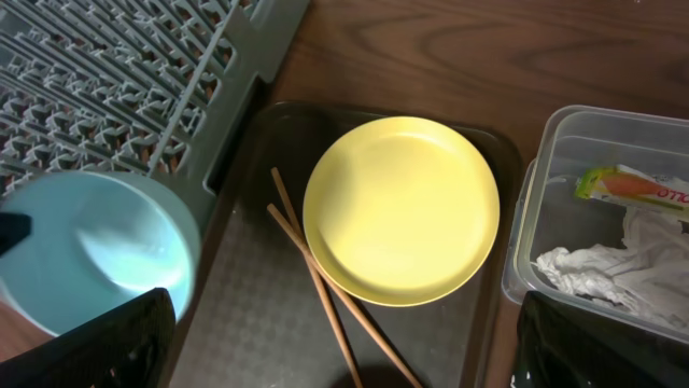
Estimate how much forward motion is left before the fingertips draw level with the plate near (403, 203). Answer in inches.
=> 9.6 inches
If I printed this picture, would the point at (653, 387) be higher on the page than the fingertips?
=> no
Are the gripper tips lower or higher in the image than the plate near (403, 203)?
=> lower
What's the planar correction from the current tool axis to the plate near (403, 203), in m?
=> right by 0.060 meters; down by 0.084 meters
